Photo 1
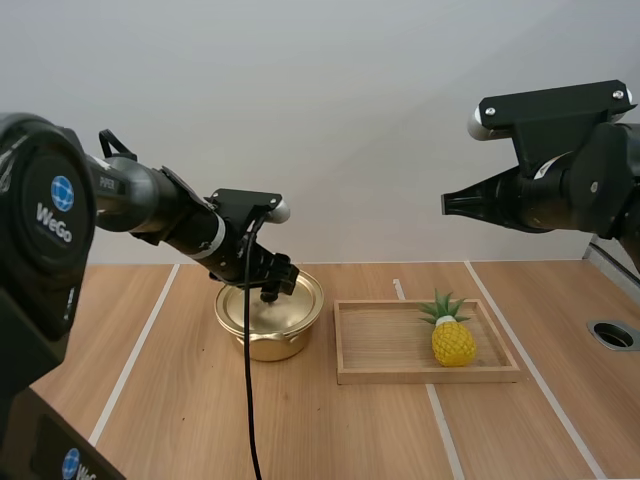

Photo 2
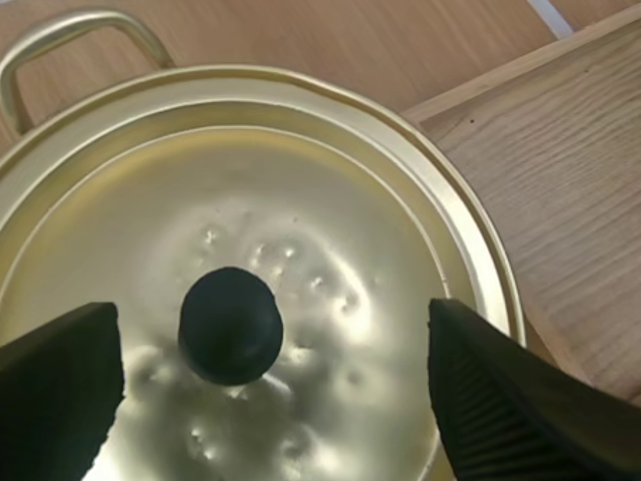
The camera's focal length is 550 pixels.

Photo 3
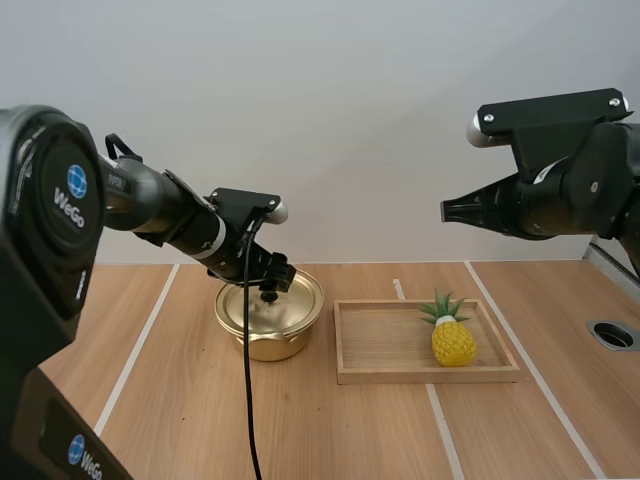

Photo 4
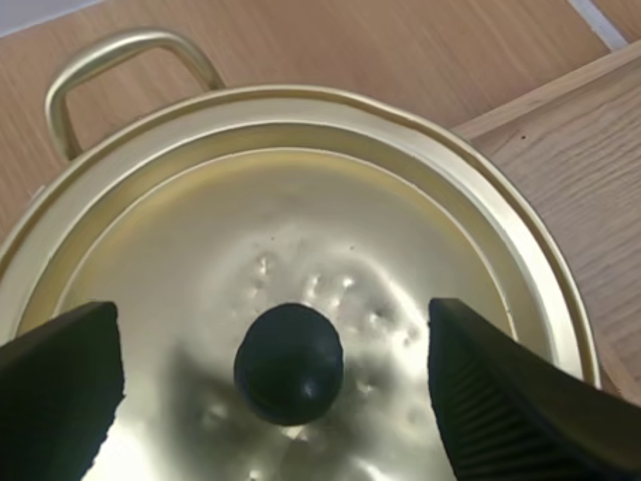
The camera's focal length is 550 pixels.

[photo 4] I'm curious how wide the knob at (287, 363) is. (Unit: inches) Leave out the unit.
1.0
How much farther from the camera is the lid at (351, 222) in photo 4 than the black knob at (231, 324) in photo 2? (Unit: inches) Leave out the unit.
1.4
